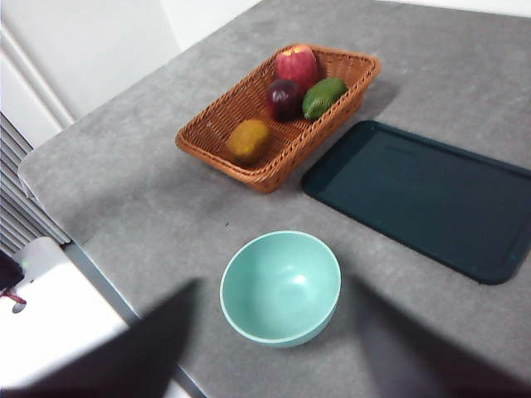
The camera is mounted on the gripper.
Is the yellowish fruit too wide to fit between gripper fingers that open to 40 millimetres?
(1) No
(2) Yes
2
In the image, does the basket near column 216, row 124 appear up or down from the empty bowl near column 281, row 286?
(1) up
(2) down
1
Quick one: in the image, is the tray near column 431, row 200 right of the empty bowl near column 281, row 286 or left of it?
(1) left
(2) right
2
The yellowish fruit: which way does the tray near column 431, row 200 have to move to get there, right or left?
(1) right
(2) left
2
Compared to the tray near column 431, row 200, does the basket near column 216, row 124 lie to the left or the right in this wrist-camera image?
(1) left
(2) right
1
